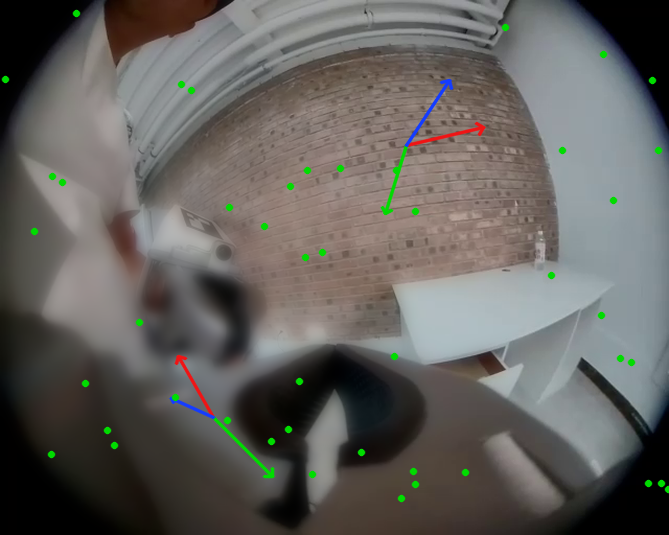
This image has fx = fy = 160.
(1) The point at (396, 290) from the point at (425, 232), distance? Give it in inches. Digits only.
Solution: 15.3
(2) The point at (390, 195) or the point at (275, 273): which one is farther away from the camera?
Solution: point at (275, 273)
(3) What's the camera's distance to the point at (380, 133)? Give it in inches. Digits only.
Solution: 30.9
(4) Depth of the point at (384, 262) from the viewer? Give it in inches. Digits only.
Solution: 37.1
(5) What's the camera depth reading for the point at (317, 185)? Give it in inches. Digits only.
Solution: 36.8
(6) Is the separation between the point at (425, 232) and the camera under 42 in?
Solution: yes
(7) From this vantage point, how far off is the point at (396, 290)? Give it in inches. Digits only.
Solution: 33.8
